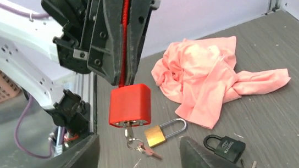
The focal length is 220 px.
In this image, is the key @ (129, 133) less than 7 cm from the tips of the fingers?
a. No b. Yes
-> b. Yes
